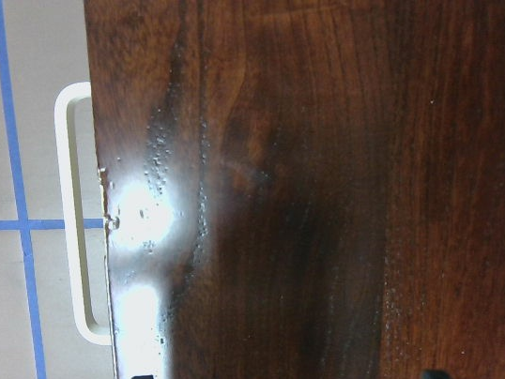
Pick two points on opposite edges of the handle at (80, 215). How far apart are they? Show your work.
Real size ≈ 16.5 cm
Opposite edges: (70, 85), (91, 342)
Apparent size = sqrt((91 - 70)^2 + (342 - 85)^2) = 258 px
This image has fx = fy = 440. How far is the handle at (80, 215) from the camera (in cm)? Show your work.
Depth = focal length * real size / apparent size = 440 * 16.5 / 258 = 28.1 cm
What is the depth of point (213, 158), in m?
0.22
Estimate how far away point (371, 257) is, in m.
0.23
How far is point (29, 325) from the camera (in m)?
0.47
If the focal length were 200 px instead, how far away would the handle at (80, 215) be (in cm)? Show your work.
Depth = focal length * real size / apparent size = 200 * 16.5 / 258 = 12.8 cm
